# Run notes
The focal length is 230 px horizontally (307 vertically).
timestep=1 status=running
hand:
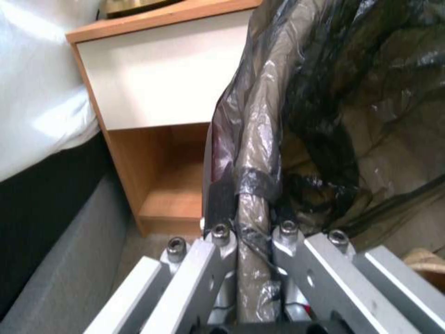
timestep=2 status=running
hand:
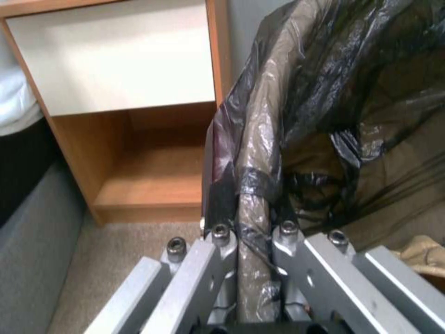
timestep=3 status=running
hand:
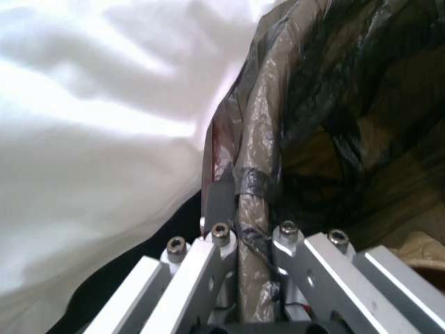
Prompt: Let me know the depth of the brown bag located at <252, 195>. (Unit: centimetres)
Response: Around 10.6 centimeters.

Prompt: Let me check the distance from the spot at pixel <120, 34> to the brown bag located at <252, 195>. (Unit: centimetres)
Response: Around 17.2 centimeters.

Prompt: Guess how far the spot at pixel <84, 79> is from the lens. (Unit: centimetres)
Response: Around 19.3 centimeters.

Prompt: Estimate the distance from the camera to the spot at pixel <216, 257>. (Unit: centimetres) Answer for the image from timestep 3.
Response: Around 9.2 centimeters.

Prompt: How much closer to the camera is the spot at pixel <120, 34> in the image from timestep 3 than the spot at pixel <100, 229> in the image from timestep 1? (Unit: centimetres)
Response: 33.5 centimeters.

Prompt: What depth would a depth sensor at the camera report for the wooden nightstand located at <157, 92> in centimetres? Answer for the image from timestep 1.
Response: Around 43.3 centimeters.

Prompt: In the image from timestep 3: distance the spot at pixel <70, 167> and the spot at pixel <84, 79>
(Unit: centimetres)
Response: Around 5.9 centimeters.

